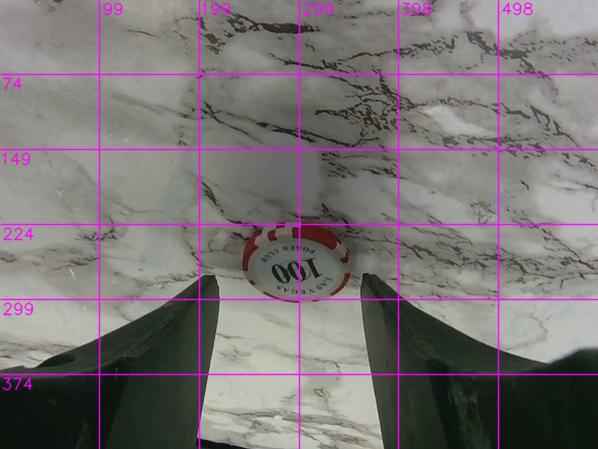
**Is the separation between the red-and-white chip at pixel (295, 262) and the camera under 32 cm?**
Yes.

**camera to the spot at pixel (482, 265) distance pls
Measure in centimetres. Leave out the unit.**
14.8

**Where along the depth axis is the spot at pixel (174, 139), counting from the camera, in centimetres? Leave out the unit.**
12.0

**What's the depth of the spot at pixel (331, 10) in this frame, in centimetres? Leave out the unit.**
9.2

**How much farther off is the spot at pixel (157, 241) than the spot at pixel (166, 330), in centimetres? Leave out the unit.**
5.8

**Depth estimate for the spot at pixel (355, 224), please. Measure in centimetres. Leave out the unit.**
13.8

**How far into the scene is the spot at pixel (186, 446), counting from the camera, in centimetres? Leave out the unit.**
10.6

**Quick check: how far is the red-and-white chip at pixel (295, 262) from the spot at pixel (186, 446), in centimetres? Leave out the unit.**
6.6

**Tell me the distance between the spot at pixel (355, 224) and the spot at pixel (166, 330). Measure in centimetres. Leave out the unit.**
7.2

